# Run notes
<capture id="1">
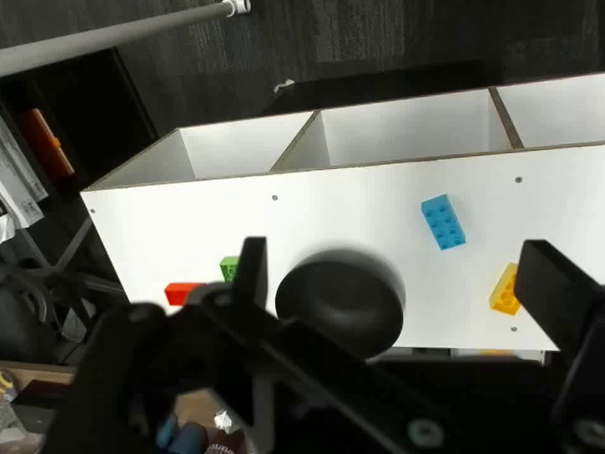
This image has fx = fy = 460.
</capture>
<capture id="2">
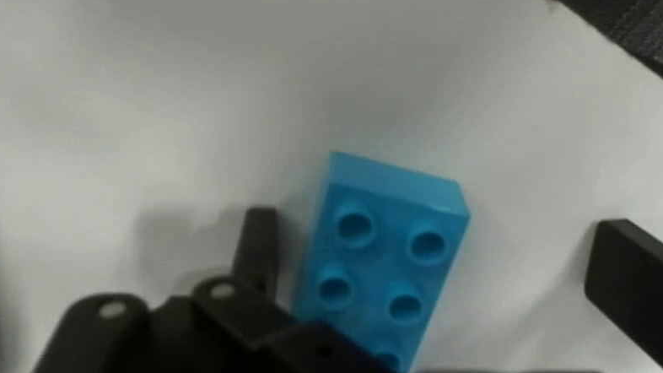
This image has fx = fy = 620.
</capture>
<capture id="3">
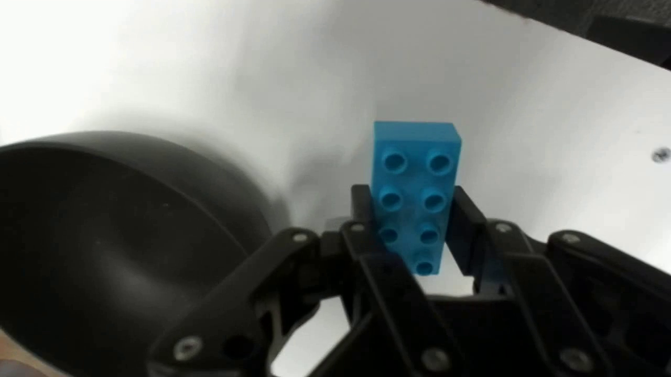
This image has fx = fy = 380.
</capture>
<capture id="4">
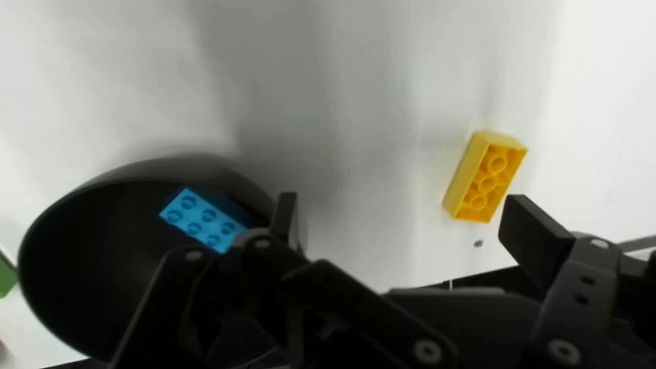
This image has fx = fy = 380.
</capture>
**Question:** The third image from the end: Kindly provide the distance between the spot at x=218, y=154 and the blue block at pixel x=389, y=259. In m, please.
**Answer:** 0.048

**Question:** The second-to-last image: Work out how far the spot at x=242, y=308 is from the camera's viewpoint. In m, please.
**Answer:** 0.088

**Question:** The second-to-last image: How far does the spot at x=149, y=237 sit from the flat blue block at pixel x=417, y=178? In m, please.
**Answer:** 0.185

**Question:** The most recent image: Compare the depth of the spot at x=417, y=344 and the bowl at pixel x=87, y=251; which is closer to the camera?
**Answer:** spot at x=417, y=344

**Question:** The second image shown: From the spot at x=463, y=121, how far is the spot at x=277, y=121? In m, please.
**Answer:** 0.042

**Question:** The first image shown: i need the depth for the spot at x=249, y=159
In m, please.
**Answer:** 0.907

